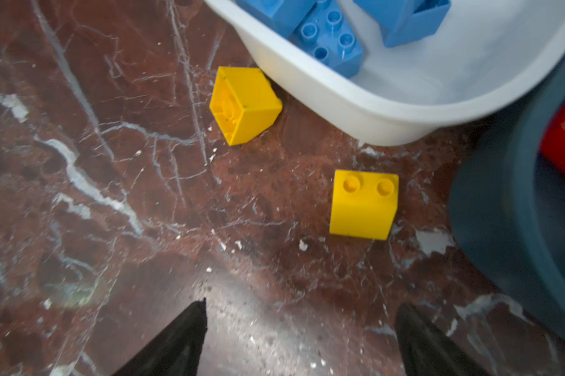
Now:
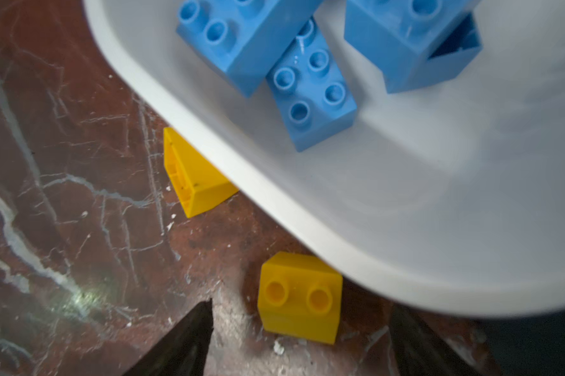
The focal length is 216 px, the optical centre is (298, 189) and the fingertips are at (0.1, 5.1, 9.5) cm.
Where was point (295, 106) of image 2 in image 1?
[317, 49]
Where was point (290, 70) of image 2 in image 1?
[313, 24]
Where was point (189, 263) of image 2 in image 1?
[228, 185]
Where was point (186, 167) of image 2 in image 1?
[237, 93]
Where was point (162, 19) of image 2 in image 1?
out of view
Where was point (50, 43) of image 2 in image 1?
[106, 18]
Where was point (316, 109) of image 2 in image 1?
[333, 53]
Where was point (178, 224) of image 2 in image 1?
[219, 156]
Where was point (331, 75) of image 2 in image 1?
[343, 29]
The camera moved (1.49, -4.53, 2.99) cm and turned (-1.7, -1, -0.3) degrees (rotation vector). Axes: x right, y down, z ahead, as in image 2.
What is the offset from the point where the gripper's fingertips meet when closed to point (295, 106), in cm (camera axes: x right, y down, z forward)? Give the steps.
Same point in image 1: (317, 49)
Lens distortion: small, but non-square pixels can throw off triangulation
Estimated depth ≈ 9.1 cm
Right of the camera ≈ -0.1 cm
Down from the camera ≈ -3.3 cm
From the fingertips = (right, down, depth) - fingertips = (-0.1, -3.3, 9.1) - (0.1, 5.1, 9.5) = (-0.2, -8.4, -0.4) cm
Between the fingers? no
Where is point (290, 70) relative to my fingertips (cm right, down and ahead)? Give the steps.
Same point in image 1: (313, 24)
Lens distortion: small, but non-square pixels can throw off triangulation
Estimated depth ≈ 9.1 cm
Right of the camera ≈ -0.3 cm
Down from the camera ≈ -4.7 cm
From the fingertips = (right, down, depth) - fingertips = (-0.3, -4.7, 9.1) - (0.1, 5.1, 9.5) = (-0.4, -9.8, -0.4) cm
Between the fingers? no
